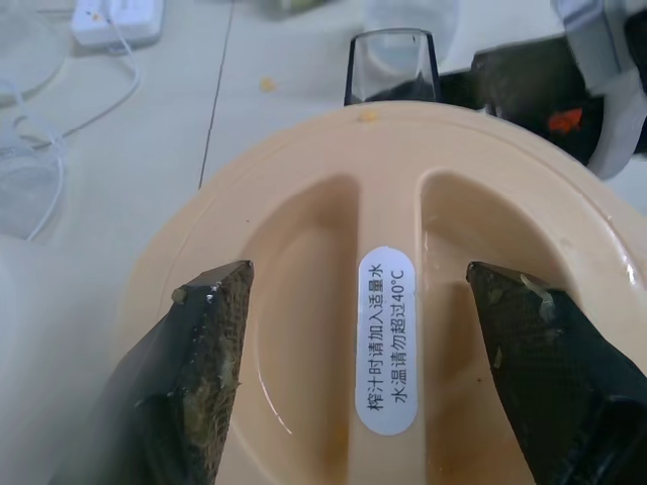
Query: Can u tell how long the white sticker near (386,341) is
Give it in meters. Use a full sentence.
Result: Along its longest axis, the white sticker near (386,341) measures 0.042m.
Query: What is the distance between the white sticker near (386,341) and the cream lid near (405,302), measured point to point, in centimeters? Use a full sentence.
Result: The 3D distance between the white sticker near (386,341) and the cream lid near (405,302) comes to 1.0cm.
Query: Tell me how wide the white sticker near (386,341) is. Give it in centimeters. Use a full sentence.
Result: The width of the white sticker near (386,341) is 1.3cm.
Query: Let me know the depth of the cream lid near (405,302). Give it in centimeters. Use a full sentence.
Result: In this image, the depth of the cream lid near (405,302) is roughly 9.0cm.
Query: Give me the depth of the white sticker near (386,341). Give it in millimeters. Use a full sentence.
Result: The camera is separated from the white sticker near (386,341) by 87mm.
